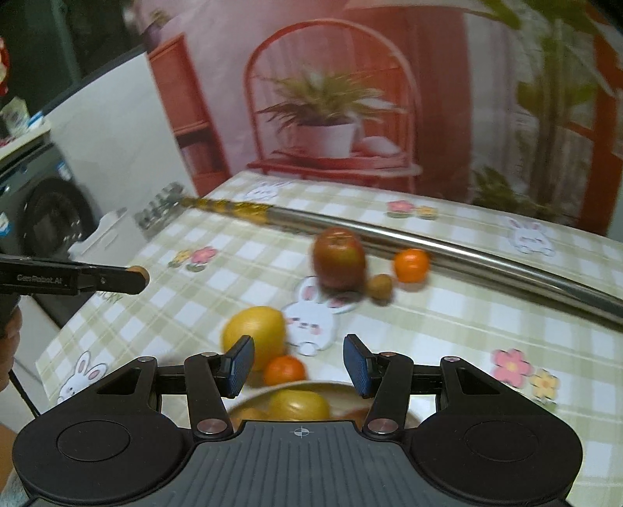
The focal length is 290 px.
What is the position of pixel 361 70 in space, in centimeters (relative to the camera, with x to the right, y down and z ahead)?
(13.1, -41.4, 48.3)

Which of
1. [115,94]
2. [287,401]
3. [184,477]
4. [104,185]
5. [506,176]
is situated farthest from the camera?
[104,185]

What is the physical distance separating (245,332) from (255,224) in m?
0.26

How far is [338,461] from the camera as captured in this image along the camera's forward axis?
0.153ft

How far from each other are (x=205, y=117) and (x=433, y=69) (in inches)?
24.26

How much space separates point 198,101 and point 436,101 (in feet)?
2.05

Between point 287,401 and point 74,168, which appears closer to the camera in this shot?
point 287,401

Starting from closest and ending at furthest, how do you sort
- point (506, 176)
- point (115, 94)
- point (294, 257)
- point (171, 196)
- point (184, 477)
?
1. point (184, 477)
2. point (294, 257)
3. point (506, 176)
4. point (171, 196)
5. point (115, 94)

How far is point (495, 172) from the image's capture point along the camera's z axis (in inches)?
19.39

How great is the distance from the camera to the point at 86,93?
926 millimetres

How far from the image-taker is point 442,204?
408 mm

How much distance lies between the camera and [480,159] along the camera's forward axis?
495 mm

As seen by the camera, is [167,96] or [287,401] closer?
[287,401]

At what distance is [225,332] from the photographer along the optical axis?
9.75 inches

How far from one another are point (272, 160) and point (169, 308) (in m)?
0.54

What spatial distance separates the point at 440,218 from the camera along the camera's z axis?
381 mm

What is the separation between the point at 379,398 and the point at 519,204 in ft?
2.18

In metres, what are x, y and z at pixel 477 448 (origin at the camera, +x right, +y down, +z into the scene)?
(0.037, 0.036, 0.043)

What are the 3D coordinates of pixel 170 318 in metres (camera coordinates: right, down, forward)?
(-0.162, 0.058, 0.344)

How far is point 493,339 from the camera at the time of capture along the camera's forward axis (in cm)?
22.7

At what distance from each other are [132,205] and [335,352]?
1460 mm

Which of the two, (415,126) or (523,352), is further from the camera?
(415,126)

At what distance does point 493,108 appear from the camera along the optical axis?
40.4cm
